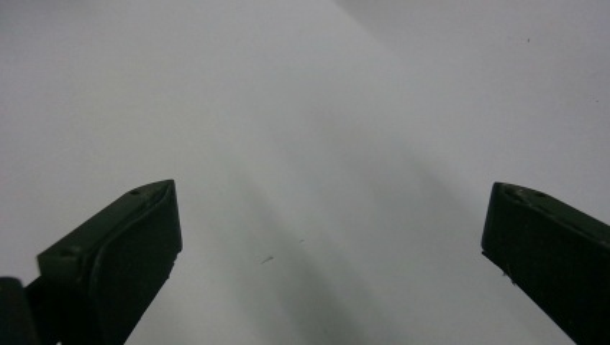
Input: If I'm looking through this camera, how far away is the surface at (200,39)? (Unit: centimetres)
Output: Roughly 21.5 centimetres.
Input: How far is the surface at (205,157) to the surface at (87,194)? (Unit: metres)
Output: roughly 0.066 metres
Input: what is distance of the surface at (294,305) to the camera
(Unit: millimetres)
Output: The surface at (294,305) sits about 147 millimetres away.
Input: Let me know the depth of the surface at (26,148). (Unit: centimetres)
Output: Approximately 18.2 centimetres.
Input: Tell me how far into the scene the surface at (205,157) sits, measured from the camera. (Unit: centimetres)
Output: 17.9 centimetres.
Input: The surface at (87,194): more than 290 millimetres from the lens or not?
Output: no
